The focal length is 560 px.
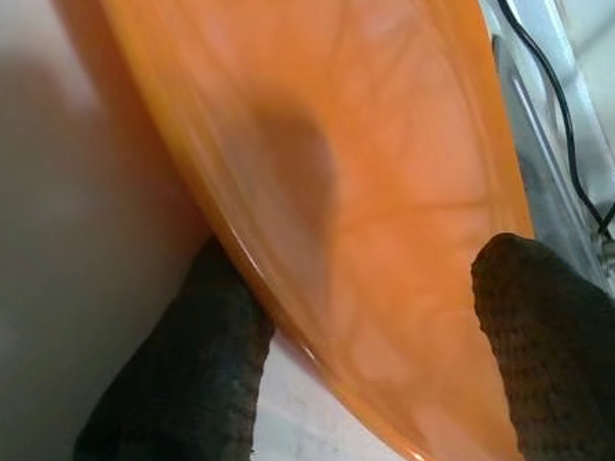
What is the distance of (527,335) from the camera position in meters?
0.079

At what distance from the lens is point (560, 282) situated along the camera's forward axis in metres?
0.079

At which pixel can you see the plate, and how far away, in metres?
(339, 145), 0.152 metres

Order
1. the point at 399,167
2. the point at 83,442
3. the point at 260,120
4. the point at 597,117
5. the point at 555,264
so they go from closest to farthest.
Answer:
1. the point at 83,442
2. the point at 555,264
3. the point at 260,120
4. the point at 399,167
5. the point at 597,117

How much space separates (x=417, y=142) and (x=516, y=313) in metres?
0.131

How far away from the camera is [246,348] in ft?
0.231

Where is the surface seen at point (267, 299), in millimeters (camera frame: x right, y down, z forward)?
(-6, 10, 78)

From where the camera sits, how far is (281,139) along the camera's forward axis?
0.128 meters

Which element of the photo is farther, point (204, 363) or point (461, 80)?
point (461, 80)

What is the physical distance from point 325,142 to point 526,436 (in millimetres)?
89

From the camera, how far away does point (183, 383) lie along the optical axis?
6.2cm

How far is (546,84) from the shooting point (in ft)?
1.501

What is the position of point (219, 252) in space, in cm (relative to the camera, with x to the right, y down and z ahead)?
(-1.2, 0.3, 7.8)

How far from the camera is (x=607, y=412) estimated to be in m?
0.059

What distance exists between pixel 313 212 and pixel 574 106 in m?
0.416

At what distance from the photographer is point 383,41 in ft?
0.672

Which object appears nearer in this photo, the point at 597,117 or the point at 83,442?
the point at 83,442

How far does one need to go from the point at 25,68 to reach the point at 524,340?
3.32 inches
